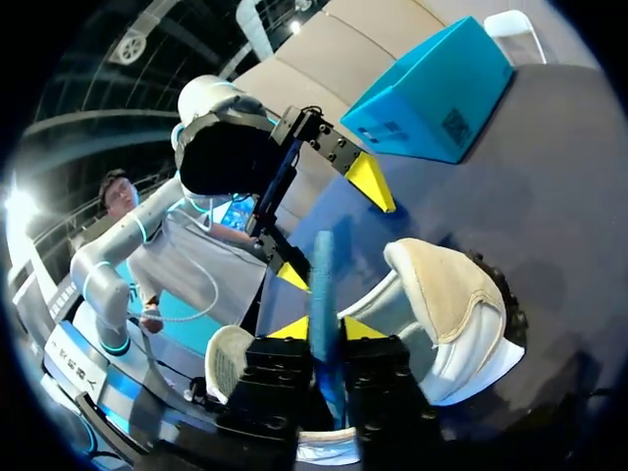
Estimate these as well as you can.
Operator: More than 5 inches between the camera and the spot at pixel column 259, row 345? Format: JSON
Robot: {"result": false}
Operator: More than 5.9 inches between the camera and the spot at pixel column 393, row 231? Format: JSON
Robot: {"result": true}
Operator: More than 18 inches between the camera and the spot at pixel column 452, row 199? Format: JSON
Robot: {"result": false}
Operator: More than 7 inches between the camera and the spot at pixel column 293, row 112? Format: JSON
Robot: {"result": false}
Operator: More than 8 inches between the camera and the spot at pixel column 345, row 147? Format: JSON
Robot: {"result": false}
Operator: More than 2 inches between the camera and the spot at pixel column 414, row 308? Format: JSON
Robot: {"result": true}
